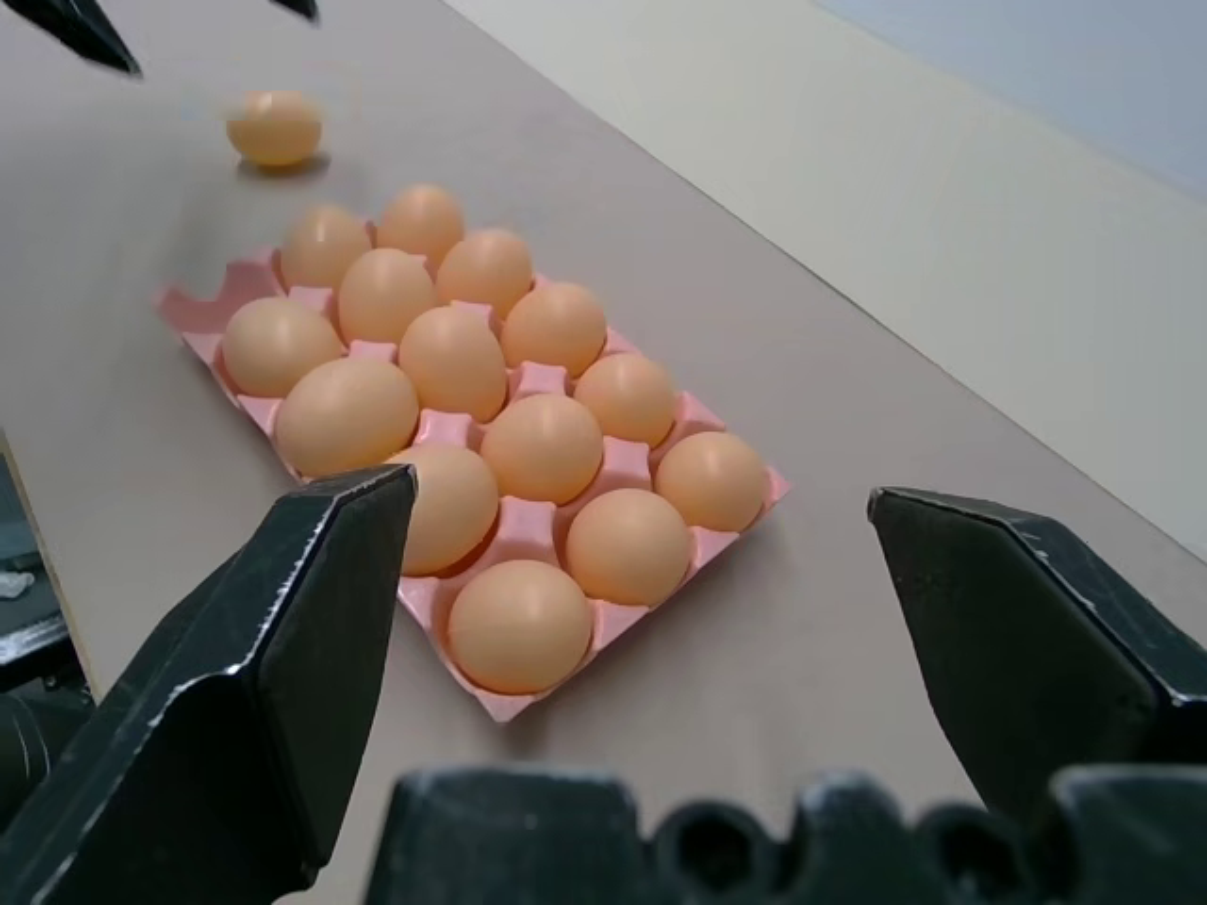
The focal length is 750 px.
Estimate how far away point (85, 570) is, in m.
0.24
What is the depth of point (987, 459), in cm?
33.2
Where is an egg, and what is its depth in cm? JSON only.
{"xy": [521, 621], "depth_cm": 21.0}
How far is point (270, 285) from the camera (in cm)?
32.1
